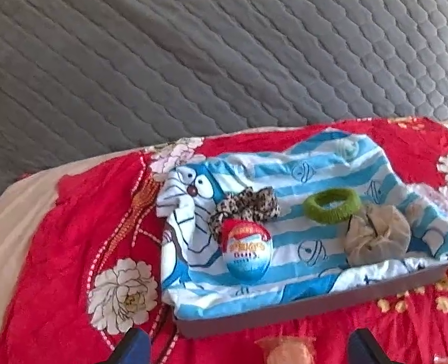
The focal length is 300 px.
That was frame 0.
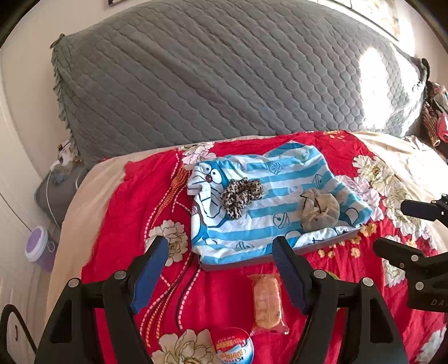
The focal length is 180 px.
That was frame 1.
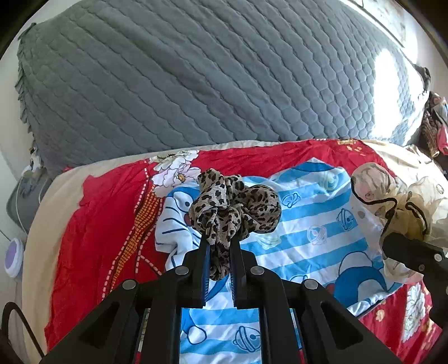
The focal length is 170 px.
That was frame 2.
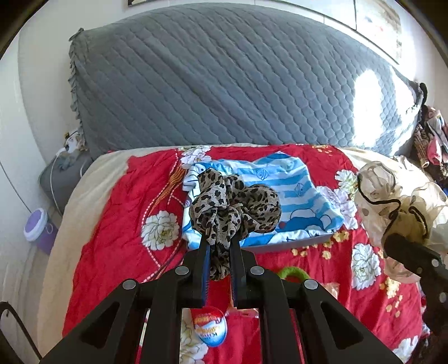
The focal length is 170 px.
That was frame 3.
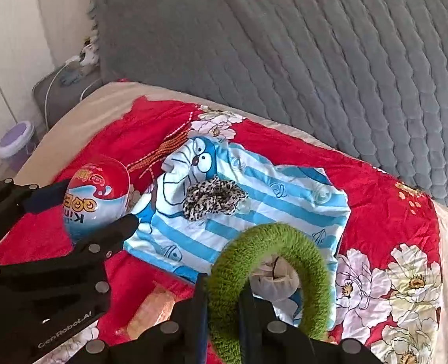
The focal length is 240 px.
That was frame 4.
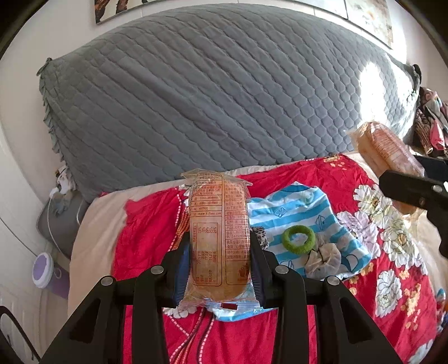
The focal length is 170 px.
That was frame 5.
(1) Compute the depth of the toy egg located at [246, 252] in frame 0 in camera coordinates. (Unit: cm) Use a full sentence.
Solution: The camera depth at the toy egg located at [246, 252] in frame 0 is 30.1 cm.
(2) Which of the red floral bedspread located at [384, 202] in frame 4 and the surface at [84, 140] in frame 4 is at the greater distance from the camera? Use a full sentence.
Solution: When the red floral bedspread located at [384, 202] in frame 4 and the surface at [84, 140] in frame 4 are compared by camera distance, the farther is the surface at [84, 140] in frame 4.
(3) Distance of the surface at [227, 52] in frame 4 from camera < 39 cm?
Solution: nope
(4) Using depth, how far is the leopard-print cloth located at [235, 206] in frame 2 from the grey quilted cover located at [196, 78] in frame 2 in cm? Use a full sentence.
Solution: Going straight from the leopard-print cloth located at [235, 206] in frame 2 to the grey quilted cover located at [196, 78] in frame 2 covers 35.7 cm.
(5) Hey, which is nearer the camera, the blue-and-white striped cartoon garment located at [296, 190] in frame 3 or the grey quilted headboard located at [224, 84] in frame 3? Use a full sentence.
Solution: Of the blue-and-white striped cartoon garment located at [296, 190] in frame 3 and the grey quilted headboard located at [224, 84] in frame 3, the lower depth value goes to the blue-and-white striped cartoon garment.
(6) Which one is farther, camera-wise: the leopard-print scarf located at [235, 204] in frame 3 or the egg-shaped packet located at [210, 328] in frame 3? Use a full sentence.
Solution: Of the pair the leopard-print scarf located at [235, 204] in frame 3 and the egg-shaped packet located at [210, 328] in frame 3, the one farther out is the egg-shaped packet.
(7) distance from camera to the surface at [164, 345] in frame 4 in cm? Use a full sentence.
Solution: The surface at [164, 345] in frame 4 appears at a camera distance of 6.3 cm.
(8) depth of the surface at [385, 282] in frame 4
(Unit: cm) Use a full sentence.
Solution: Along the camera's viewing axis, the surface at [385, 282] in frame 4 is 30.3 cm out.
